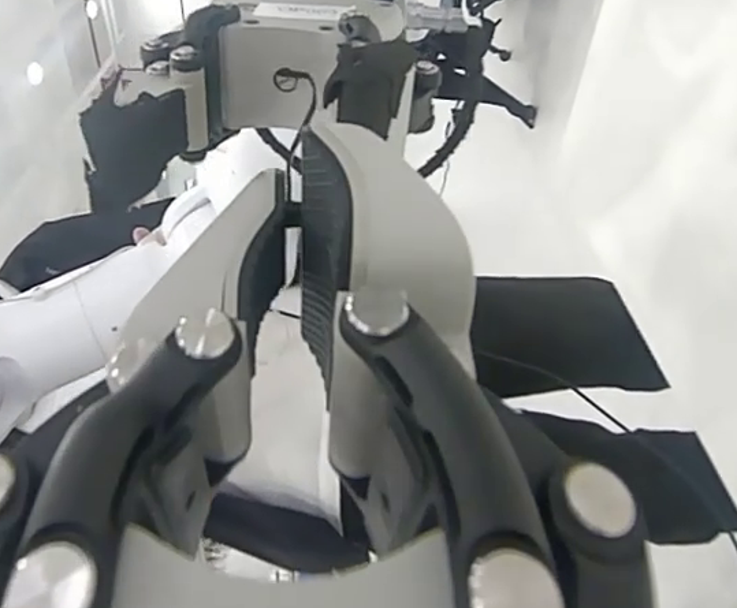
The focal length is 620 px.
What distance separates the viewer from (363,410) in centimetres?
9.5

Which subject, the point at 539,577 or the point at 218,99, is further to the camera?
the point at 218,99

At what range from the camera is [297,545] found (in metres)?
0.814

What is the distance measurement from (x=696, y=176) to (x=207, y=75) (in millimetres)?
305

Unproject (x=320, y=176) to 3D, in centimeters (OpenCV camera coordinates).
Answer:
(-0.9, -2.4, 11.2)

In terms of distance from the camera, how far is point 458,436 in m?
0.078

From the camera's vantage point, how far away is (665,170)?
16.05 inches

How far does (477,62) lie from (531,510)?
250.9cm

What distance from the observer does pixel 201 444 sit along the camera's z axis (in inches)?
3.40

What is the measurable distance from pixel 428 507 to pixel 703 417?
36.1cm

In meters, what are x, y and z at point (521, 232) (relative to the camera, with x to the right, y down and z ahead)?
(0.645, -0.339, 2.744)

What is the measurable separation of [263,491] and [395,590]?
0.764 metres

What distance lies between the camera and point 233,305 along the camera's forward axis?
9.4cm

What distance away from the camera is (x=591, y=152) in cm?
50.6

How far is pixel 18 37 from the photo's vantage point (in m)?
4.790

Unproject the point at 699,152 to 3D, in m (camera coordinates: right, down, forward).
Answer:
(0.191, -0.093, 0.373)

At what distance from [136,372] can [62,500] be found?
0.062ft

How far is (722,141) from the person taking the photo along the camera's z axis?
353 millimetres
